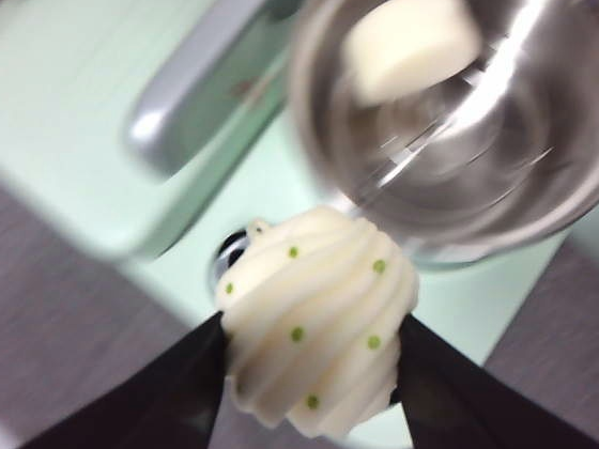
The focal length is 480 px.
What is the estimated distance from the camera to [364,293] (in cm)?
11.4

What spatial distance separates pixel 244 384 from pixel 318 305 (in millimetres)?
25

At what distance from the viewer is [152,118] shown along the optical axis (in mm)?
232

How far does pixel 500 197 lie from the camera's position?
0.241 m

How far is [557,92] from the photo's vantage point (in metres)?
0.240

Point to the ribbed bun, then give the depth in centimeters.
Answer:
[316, 325], 11.1 centimeters

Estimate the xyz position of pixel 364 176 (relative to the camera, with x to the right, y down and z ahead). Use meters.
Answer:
(0.034, -0.025, 0.249)

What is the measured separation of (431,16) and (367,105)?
54 mm

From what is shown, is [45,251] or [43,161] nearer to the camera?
[43,161]

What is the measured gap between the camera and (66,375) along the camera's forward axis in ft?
1.127

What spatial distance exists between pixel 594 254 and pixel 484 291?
11.0 cm

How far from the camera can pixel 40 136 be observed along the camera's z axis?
27.7cm

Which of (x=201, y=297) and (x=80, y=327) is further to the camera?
(x=80, y=327)

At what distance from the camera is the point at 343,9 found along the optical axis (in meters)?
0.233

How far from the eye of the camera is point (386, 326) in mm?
111

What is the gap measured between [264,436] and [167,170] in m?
0.188

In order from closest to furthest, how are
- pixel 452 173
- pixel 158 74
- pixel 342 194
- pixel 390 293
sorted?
pixel 390 293
pixel 342 194
pixel 158 74
pixel 452 173

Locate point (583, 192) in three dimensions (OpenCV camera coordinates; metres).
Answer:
(0.118, -0.013, 0.199)
